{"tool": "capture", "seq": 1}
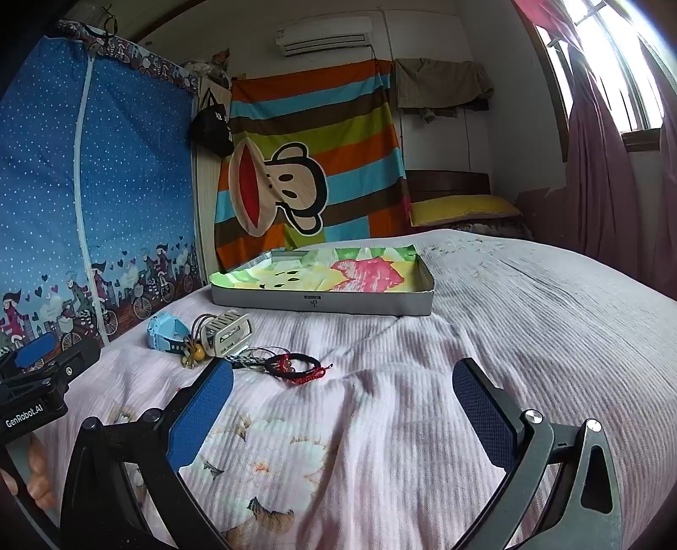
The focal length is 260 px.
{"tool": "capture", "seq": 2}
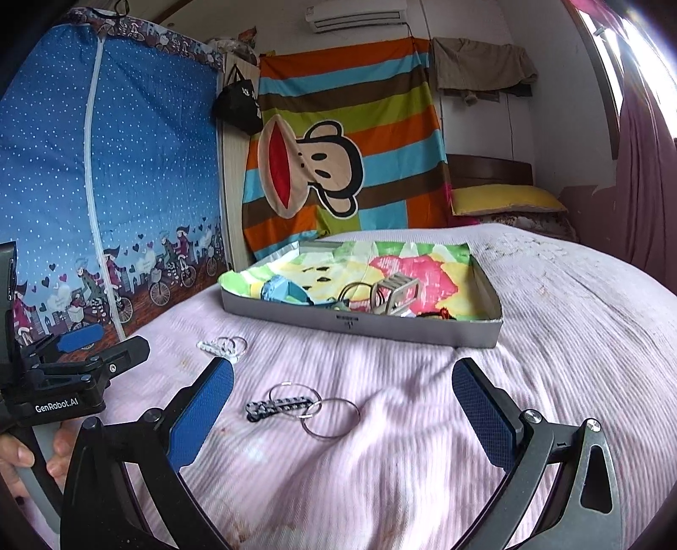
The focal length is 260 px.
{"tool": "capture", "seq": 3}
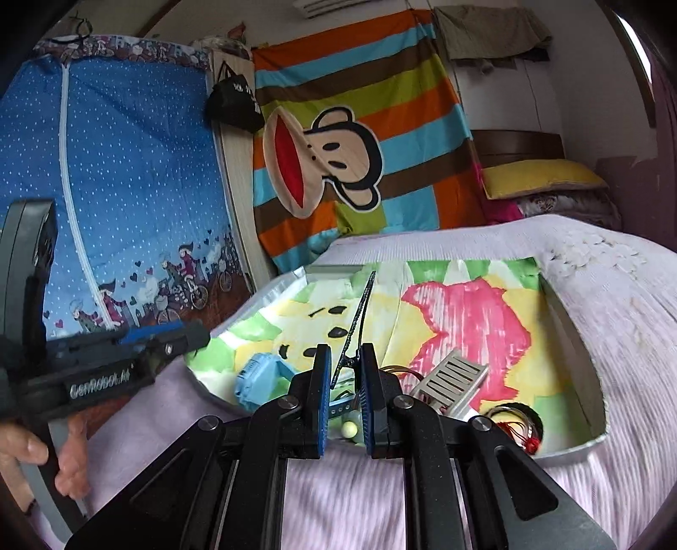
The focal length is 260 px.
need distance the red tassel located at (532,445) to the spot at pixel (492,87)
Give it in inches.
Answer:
71.7 inches
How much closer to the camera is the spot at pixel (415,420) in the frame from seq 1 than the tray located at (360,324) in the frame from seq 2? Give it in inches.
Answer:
3.8 inches
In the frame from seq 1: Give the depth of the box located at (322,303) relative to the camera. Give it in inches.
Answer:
13.9 inches
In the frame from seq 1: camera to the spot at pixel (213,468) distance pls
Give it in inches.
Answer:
4.6 inches
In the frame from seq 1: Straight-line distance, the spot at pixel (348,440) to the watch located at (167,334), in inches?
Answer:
9.9 inches
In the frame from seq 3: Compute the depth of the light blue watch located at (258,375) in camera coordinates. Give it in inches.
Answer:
7.6 inches
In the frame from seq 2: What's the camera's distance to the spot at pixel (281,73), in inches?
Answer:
54.1 inches
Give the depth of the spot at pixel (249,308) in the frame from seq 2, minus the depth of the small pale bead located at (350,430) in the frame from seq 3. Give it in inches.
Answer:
6.4 inches
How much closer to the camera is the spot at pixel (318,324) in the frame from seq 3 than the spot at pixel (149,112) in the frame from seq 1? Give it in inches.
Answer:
17.2 inches
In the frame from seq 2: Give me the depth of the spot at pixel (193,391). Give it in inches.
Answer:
3.1 inches
